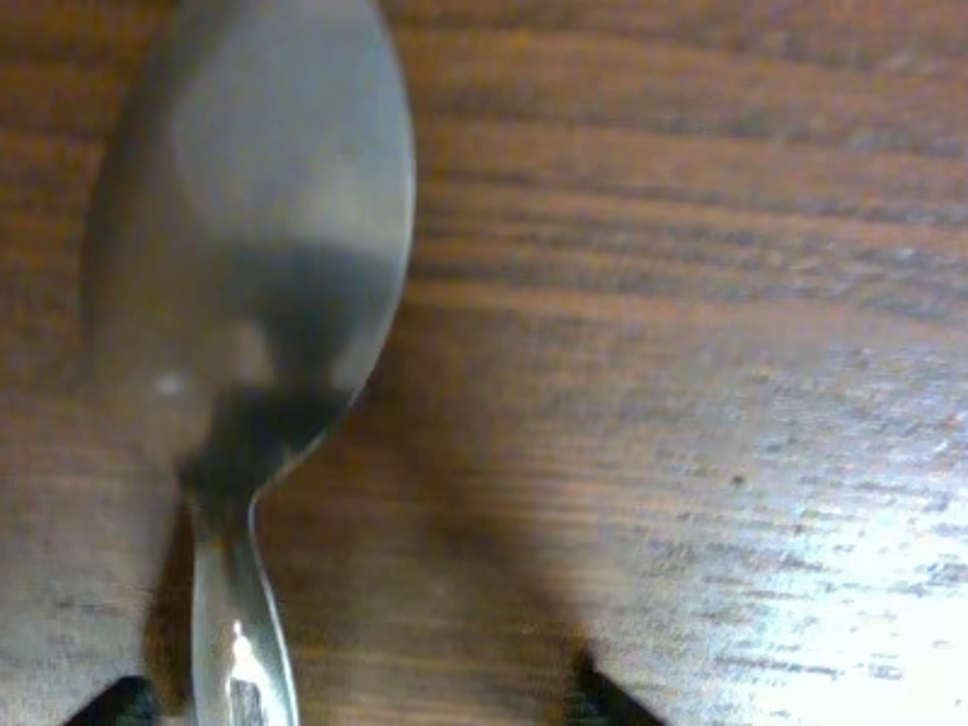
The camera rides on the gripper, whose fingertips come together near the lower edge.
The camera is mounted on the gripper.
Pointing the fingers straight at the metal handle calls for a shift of 1.3 centimetres left and 0.9 centimetres up.
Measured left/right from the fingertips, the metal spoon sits 0.9 centimetres left.
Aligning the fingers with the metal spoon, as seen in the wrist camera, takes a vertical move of 5.9 centimetres up.
